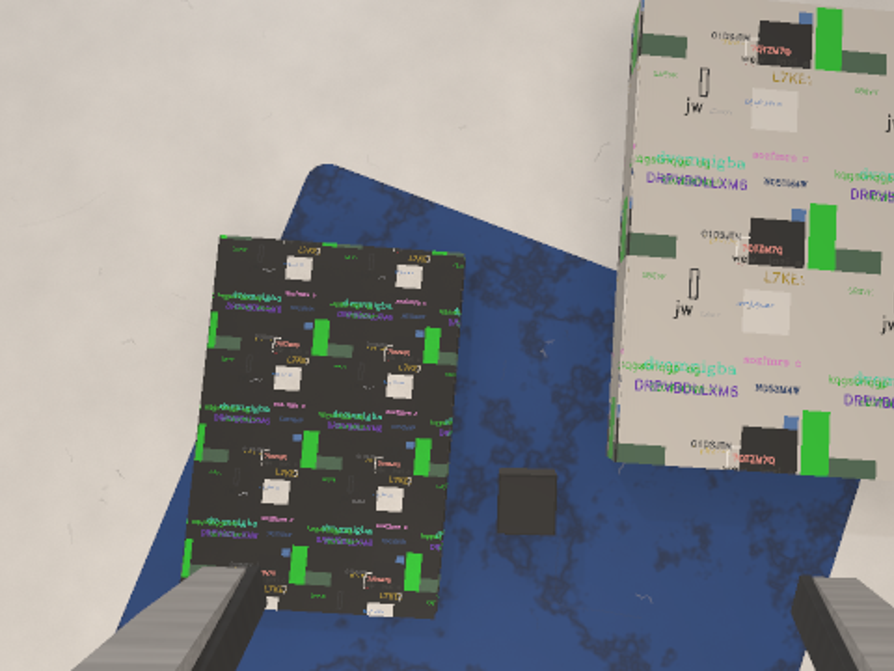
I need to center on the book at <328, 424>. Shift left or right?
Left.
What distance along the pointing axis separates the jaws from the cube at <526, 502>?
15.2cm.
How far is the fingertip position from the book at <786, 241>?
24.8cm.
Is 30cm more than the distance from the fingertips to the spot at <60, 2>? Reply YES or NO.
NO.
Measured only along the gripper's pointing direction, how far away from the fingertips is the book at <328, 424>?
18.1cm.
